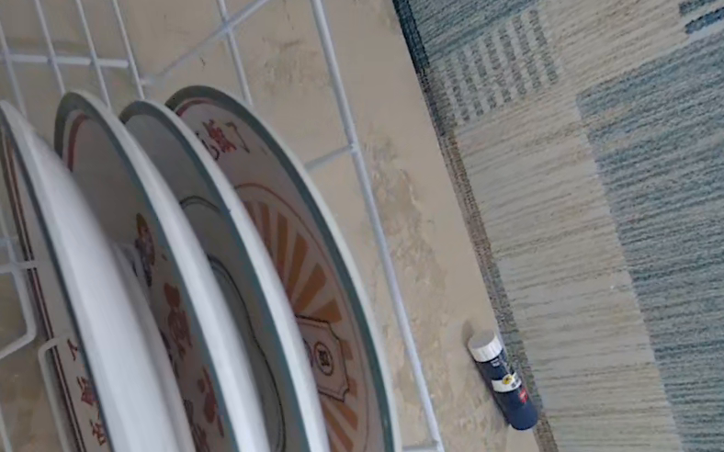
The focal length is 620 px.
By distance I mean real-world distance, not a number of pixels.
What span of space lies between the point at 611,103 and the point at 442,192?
15.0 centimetres

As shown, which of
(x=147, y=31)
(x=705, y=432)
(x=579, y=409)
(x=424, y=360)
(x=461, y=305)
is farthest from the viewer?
(x=579, y=409)

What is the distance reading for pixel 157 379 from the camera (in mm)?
125

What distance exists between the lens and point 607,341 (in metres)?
0.680

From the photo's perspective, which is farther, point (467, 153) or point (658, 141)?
point (467, 153)

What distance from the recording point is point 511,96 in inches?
26.74

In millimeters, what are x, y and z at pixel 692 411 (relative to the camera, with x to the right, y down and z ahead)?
(289, 165, 655)

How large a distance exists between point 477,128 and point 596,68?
0.356 ft

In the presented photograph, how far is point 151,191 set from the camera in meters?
0.145

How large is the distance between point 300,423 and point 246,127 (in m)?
0.088

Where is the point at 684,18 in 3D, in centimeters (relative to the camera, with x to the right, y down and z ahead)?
(23.5, -14.2, 60.6)

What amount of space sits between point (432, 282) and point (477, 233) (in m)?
0.152

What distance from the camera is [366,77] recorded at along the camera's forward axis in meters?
0.577

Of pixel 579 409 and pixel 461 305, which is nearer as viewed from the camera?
pixel 461 305

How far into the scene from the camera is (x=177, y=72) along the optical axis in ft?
1.305

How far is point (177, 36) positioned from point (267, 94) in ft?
0.266

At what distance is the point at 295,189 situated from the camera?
7.11 inches

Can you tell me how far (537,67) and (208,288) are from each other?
0.576m

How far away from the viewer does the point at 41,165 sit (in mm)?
134

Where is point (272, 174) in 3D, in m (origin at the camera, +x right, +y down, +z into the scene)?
(-0.027, -0.014, 0.185)

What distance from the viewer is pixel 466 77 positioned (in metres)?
0.696

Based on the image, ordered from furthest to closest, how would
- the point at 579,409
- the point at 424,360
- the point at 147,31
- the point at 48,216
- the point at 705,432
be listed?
the point at 579,409, the point at 705,432, the point at 424,360, the point at 147,31, the point at 48,216

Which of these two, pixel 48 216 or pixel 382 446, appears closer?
pixel 48 216
